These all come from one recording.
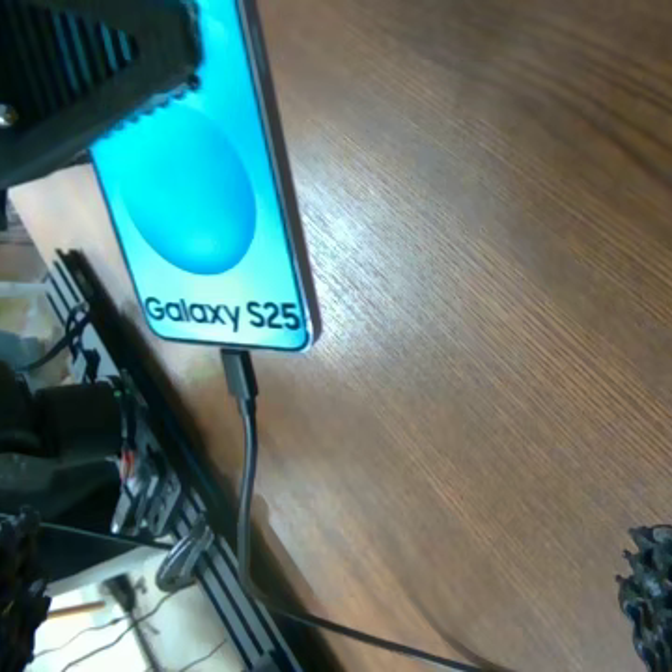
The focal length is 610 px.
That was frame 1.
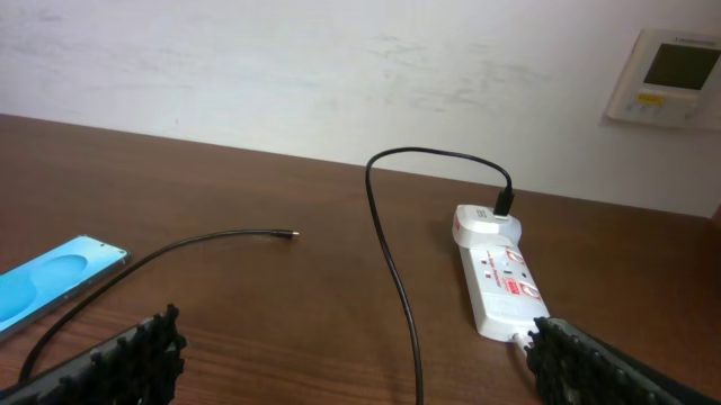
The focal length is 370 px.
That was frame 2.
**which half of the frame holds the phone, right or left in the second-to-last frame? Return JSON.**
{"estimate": "left"}

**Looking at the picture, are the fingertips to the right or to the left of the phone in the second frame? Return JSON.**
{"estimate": "right"}

